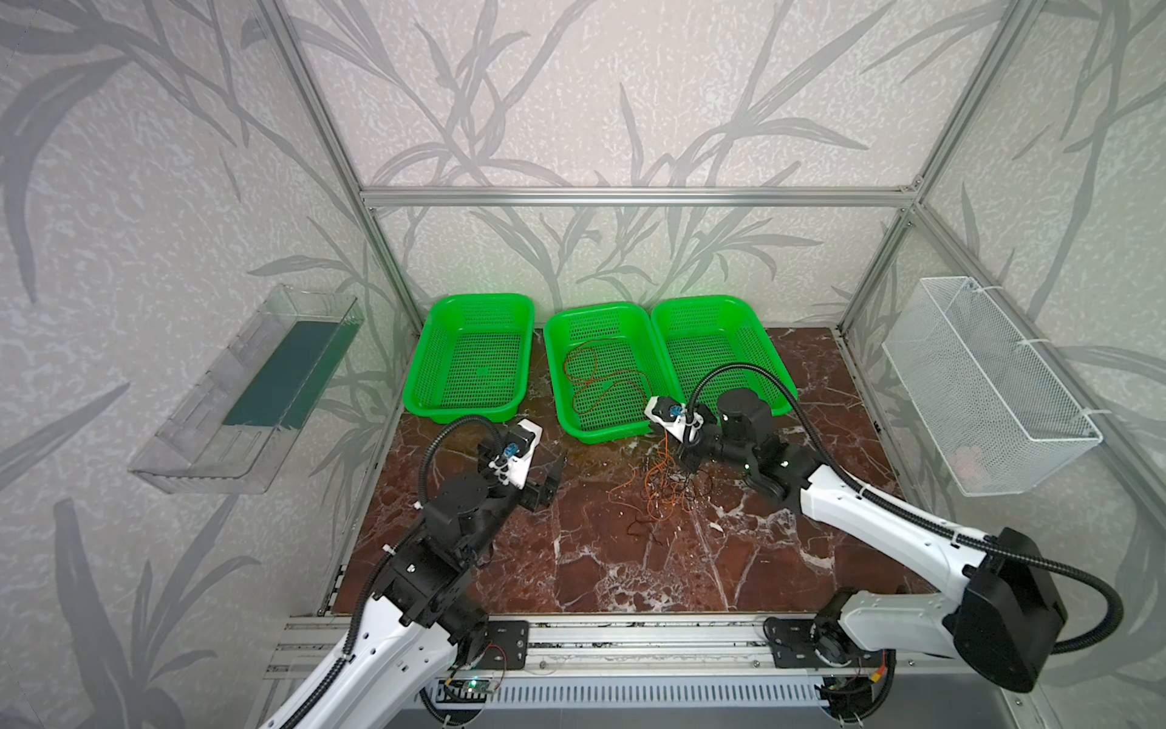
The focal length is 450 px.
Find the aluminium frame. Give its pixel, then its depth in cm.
(911, 197), 95.9 cm
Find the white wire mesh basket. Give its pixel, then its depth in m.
(992, 429), 0.781 m
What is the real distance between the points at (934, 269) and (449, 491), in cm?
104.1
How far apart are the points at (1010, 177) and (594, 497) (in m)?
0.955
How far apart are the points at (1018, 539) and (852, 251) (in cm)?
83.4
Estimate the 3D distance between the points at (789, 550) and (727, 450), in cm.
34.9
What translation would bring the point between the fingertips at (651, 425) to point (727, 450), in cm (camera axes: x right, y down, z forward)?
10.2, 2.0, -12.6
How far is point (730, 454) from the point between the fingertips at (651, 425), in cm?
16.9
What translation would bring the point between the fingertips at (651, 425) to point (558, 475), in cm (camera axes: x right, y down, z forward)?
-14.6, 5.3, -14.0
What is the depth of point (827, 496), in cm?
53.6
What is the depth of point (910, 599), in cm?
55.6
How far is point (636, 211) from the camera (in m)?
1.023
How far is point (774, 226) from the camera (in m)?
1.056
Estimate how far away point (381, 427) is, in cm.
109.0
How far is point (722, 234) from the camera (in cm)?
107.3
